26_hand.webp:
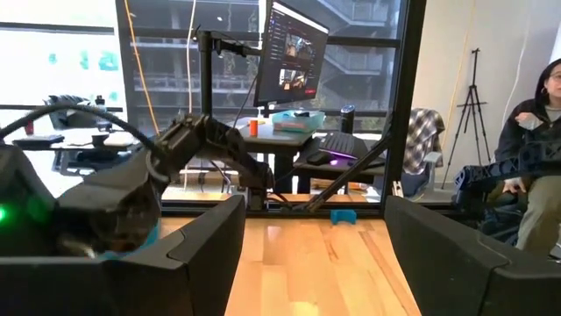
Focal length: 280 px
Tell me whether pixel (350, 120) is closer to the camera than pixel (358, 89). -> yep
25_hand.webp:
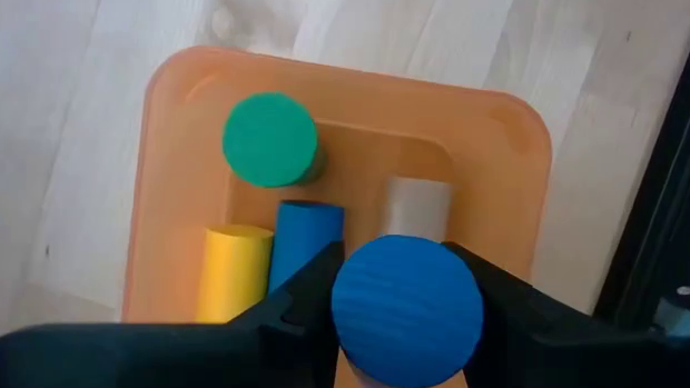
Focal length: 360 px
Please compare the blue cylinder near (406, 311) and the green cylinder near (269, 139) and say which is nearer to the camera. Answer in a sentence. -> That would be the blue cylinder.
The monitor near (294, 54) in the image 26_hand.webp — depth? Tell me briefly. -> 120.4 cm from the camera.
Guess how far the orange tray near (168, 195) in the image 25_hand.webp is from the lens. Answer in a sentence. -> I'd say 17.6 cm.
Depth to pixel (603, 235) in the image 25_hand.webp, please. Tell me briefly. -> 18.4 cm.
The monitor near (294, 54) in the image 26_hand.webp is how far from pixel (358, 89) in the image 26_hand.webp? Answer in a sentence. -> It comes to 259.4 cm.
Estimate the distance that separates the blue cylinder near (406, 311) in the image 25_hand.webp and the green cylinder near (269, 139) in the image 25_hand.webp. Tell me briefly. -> Estimated: 7.0 cm.
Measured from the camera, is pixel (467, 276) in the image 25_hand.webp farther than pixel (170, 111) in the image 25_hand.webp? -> nope
